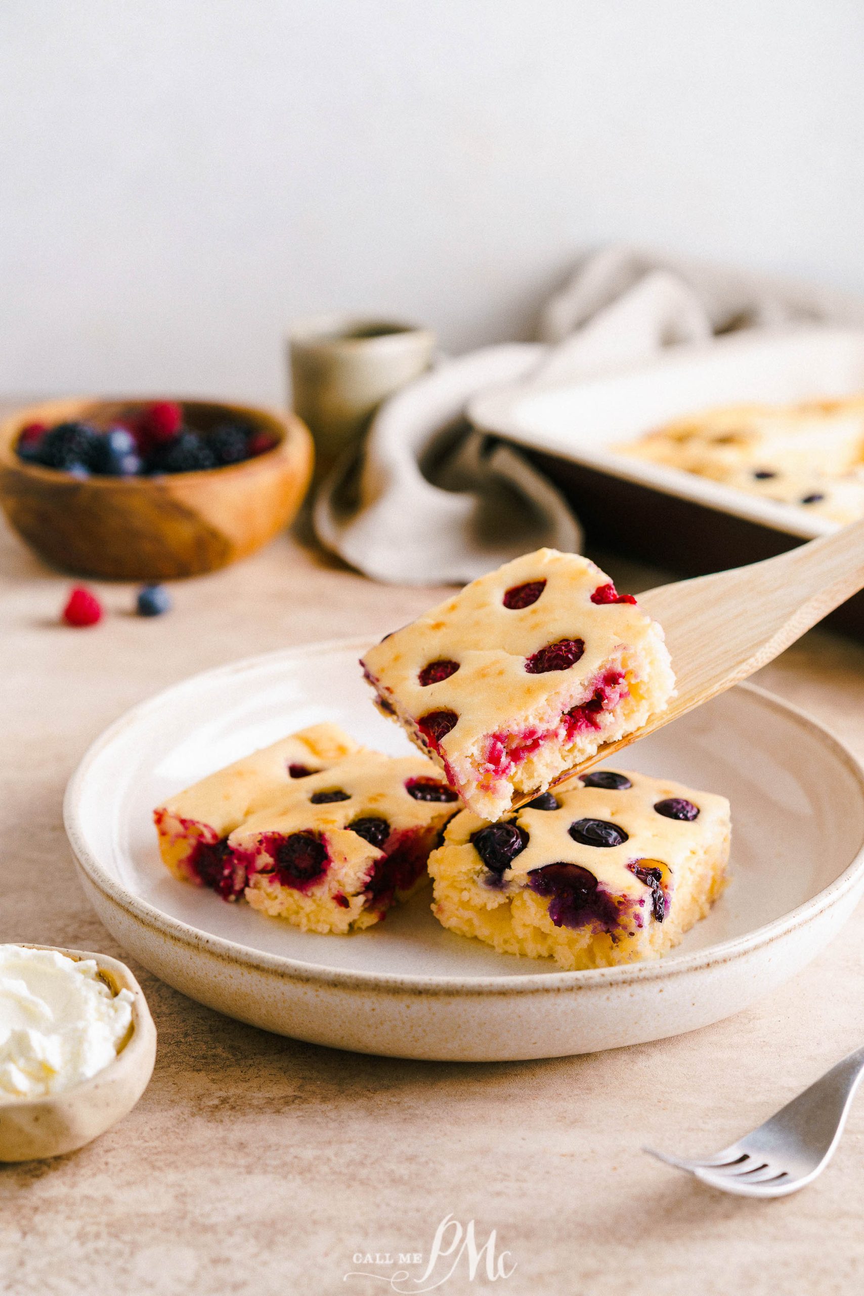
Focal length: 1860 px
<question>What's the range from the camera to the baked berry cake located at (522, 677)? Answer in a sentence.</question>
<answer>The z-distance from the camera to the baked berry cake located at (522, 677) is 486mm.</answer>
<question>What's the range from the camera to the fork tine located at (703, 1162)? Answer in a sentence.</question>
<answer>The z-distance from the camera to the fork tine located at (703, 1162) is 408mm.</answer>
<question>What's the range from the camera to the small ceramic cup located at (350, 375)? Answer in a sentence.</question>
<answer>The z-distance from the camera to the small ceramic cup located at (350, 375) is 849mm.</answer>
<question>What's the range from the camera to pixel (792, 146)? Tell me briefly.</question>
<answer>The z-distance from the camera to pixel (792, 146) is 1041mm.</answer>
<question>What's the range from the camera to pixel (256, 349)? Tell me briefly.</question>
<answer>The z-distance from the camera to pixel (256, 349) is 1083mm.</answer>
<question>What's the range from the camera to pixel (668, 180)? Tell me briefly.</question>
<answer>The z-distance from the camera to pixel (668, 180) is 1061mm.</answer>
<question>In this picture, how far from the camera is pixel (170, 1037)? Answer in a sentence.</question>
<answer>Seen from the camera, pixel (170, 1037) lies at a depth of 457mm.</answer>
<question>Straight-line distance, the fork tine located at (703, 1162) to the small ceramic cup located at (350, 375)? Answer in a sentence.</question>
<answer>A straight line from the fork tine located at (703, 1162) to the small ceramic cup located at (350, 375) would be 510mm long.</answer>
